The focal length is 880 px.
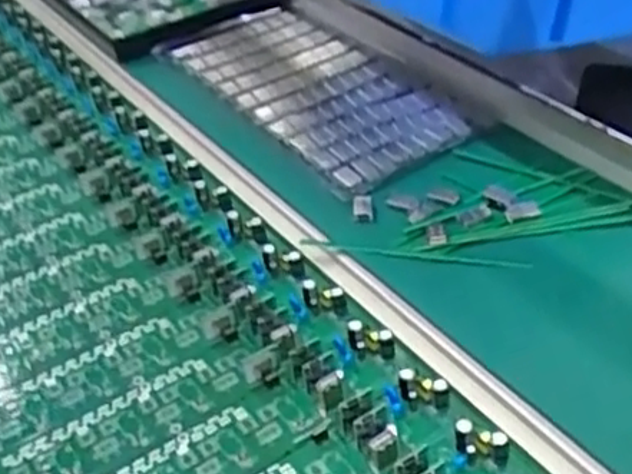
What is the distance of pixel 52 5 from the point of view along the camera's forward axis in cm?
98.2

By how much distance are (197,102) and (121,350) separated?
298 mm

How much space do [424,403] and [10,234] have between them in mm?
346

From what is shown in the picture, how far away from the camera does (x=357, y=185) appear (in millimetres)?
628

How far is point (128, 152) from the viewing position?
28.37 inches

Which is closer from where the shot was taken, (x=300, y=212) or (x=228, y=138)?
(x=300, y=212)

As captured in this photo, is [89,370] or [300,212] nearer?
[89,370]

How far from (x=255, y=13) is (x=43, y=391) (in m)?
0.489

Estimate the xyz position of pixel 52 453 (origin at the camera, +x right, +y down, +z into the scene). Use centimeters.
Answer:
(-14.4, 11.8, 49.0)

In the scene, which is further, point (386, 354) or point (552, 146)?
point (552, 146)

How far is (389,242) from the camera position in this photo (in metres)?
0.582

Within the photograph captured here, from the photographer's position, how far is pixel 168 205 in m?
0.622

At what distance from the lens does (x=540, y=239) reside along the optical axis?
0.573 metres

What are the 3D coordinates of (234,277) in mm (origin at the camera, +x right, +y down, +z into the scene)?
(-52, 26, 562)

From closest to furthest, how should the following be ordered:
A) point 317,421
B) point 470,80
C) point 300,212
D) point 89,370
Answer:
point 317,421
point 89,370
point 300,212
point 470,80

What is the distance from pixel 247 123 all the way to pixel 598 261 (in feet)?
1.038

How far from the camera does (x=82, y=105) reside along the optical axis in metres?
0.802

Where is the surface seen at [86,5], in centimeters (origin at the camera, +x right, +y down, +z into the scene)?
(-25.0, -25.4, 96.7)

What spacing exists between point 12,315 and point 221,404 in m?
0.171

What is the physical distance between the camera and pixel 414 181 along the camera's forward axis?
0.630 meters

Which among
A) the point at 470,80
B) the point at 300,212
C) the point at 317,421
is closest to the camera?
the point at 317,421

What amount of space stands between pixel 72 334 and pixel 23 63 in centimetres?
38.6

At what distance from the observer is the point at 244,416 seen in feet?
1.615
